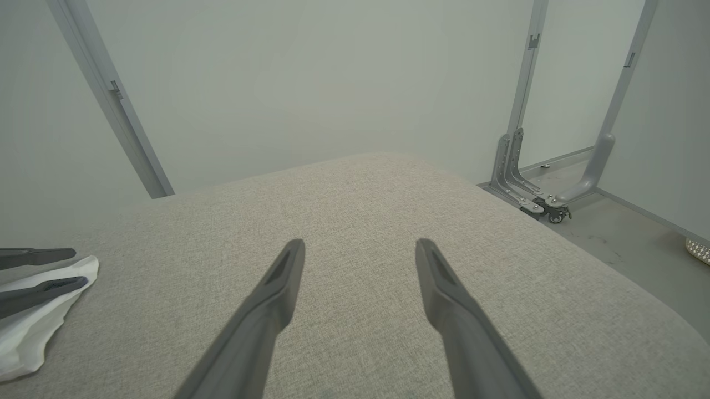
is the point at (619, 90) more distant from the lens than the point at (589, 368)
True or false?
true

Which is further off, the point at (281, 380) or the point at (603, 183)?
point at (603, 183)

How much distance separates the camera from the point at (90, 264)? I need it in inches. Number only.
9.6

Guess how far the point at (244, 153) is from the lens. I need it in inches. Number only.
25.8

